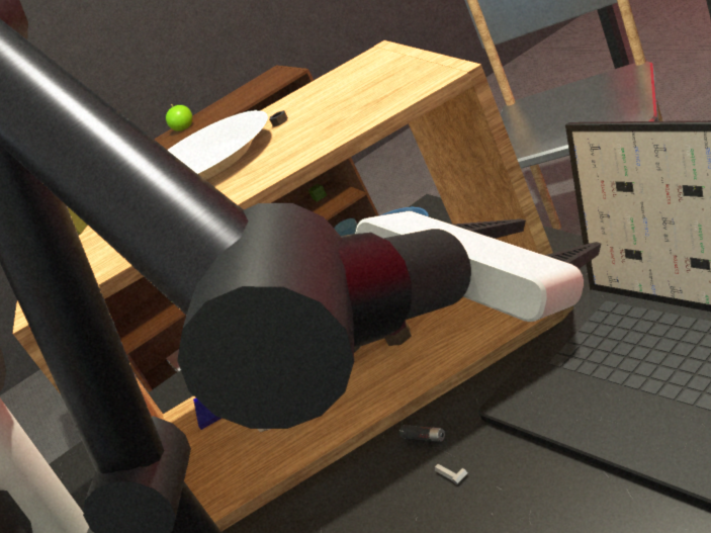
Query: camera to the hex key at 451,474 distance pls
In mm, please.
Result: 825 mm
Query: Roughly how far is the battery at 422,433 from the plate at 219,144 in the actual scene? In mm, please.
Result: 414 mm
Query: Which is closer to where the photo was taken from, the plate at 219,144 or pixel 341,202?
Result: The plate at 219,144
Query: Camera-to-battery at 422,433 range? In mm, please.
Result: 887 mm
